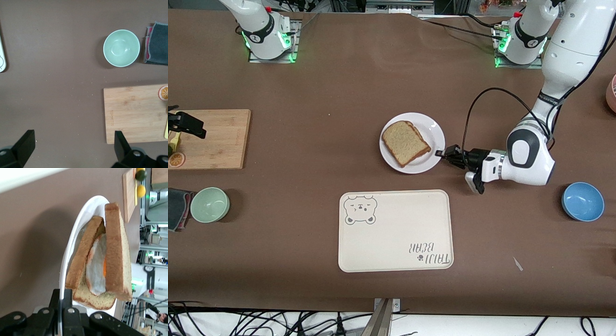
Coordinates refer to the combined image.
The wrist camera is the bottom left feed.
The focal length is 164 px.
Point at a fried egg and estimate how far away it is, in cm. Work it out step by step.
Pixel: (95, 269)
Edge pixels: (95, 294), (96, 239)
Apparent span = √((96 − 95)² + (294 − 239)²) = 55 px
True span ≈ 7.0 cm
Distance from the camera = focal length × true span ÷ apparent span = 164 × 7.0 ÷ 55 = 20.9 cm
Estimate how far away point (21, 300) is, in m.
0.217
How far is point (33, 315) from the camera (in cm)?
11.8
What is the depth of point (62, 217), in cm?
29.9
